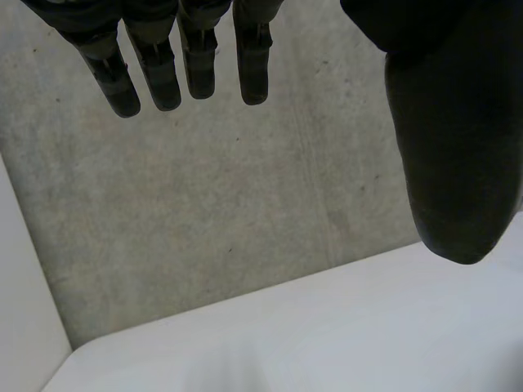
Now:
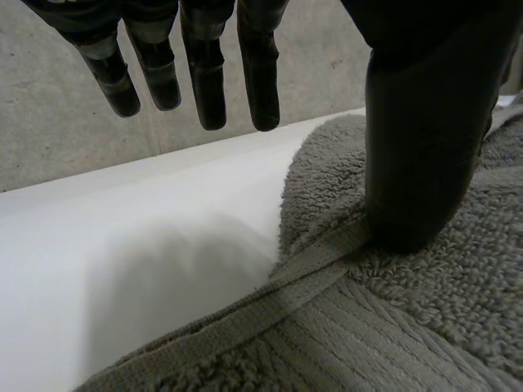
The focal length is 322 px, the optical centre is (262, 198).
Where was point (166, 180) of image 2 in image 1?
[355, 304]
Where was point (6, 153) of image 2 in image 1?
[236, 270]
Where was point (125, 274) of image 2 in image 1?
out of view
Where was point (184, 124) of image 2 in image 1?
[355, 241]
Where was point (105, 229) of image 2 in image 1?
[327, 355]
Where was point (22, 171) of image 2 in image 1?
[244, 283]
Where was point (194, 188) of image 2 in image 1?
[382, 317]
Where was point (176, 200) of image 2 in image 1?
[372, 330]
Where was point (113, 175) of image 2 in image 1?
[306, 288]
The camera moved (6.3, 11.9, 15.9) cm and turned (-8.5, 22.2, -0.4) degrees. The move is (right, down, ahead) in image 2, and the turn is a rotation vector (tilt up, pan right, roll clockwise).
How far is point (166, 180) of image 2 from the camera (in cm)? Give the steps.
Same point in image 1: (355, 304)
Lens distortion: small
Corrected for the turn = (355, 304) rotated by (8.5, -22.2, 0.4) degrees = (226, 250)
Disparity in y = 250 − 180 = 70 px
Pixels from centre = 250 − 198 = 52 px
Depth = (focal length × move down − pixels from centre × move ahead) / disparity = (322 × 11.9 − 52 × 15.9) / 70 = (3831.8 − 826.8) / 70 = 3005 / 70 = 42.9 cm
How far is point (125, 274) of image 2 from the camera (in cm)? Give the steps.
Same point in image 1: out of view, so can't triangulate
Estimated depth ≈ 24.1 cm
